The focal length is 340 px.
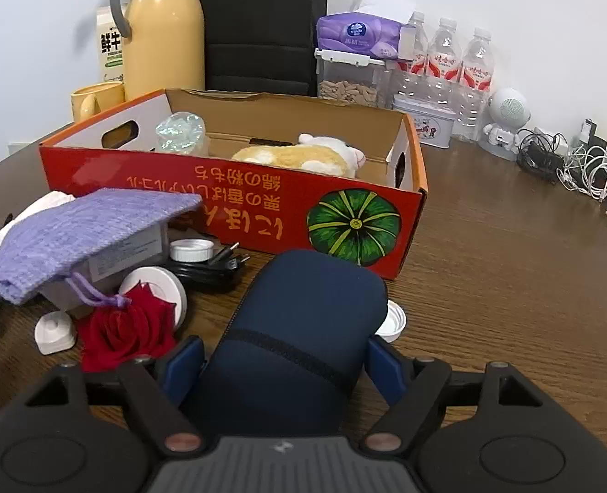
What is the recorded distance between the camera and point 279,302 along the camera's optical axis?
0.132m

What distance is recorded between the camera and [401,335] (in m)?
0.197

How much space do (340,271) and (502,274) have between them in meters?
0.191

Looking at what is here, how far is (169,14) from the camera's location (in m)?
0.394

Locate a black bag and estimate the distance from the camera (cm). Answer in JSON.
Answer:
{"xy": [259, 18], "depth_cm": 48.5}

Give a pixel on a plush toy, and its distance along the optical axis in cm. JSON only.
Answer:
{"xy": [301, 158], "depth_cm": 25.8}

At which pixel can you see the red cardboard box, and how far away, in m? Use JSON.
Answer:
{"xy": [238, 201], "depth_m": 0.223}

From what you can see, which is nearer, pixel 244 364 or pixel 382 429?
pixel 382 429

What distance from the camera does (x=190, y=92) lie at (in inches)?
16.15

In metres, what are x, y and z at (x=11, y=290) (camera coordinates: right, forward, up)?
(-0.120, 0.102, -0.017)

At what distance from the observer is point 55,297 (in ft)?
0.510

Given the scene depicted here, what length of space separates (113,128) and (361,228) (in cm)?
30.4

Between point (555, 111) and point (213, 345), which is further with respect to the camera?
point (555, 111)

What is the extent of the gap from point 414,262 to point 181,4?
0.487 m

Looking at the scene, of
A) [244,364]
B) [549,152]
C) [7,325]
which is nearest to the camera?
[244,364]

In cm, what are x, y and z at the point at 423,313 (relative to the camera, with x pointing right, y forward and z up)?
(7.9, 21.3, -4.4)

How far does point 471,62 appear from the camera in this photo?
49.2 centimetres

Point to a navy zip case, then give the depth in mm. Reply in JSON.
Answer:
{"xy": [301, 343], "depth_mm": 119}

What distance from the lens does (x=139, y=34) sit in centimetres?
39.7

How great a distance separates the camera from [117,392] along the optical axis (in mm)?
75

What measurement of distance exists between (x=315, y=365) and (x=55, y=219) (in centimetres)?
16.0
